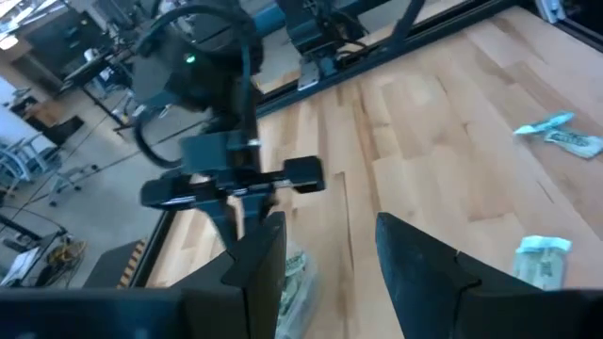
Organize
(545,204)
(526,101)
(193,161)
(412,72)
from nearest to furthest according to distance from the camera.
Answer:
(193,161)
(545,204)
(526,101)
(412,72)

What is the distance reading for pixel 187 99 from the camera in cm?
27.9

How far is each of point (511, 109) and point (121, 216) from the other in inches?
113.55

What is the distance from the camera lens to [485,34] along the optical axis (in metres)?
0.532

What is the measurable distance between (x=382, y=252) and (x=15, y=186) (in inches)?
191.62

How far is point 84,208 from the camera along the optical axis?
120.07 inches

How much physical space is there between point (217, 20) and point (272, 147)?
308mm

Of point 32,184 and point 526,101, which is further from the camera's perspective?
point 32,184

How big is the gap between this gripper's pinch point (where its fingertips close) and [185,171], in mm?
187

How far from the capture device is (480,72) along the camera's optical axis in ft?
1.551

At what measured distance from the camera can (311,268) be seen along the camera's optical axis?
1.068 ft

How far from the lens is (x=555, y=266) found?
0.834ft

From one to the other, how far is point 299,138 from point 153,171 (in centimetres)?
274.8

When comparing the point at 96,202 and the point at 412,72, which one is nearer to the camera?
the point at 412,72

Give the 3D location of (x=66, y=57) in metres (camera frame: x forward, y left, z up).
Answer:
(3.469, 2.733, 1.316)

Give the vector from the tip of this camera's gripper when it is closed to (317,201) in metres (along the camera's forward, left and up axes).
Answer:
(0.337, -0.009, -0.023)

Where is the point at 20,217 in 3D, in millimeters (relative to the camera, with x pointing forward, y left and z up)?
(3247, 3053, -481)

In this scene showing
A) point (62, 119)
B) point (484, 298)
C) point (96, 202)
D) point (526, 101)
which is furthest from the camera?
point (62, 119)

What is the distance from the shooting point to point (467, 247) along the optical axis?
30.2 centimetres

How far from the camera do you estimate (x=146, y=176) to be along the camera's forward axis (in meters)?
2.922

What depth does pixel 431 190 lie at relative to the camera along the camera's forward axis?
36.8 cm

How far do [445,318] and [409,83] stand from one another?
0.535 meters

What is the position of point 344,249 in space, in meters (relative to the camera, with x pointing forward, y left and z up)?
(0.369, -0.048, -0.093)

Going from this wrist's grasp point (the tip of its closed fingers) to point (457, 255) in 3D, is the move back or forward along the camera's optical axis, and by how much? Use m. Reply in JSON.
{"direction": "back", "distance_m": 0.037}

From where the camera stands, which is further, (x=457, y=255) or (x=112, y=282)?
(x=112, y=282)

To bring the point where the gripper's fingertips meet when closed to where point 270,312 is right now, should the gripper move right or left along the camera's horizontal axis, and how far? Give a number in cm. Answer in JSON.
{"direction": "left", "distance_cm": 1.9}

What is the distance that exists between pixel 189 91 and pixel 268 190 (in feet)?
0.380
